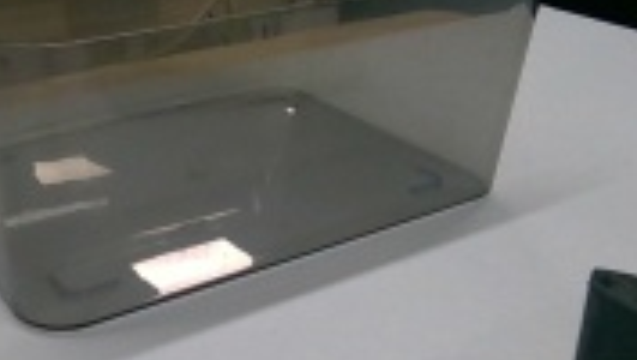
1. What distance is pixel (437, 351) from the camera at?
26.2 cm
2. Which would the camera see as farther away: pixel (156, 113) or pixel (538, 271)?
pixel (538, 271)
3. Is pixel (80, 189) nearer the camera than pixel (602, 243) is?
yes
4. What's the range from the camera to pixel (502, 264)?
31.6 cm
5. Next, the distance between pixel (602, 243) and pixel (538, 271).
4.1 cm
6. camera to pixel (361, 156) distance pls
30.1 cm
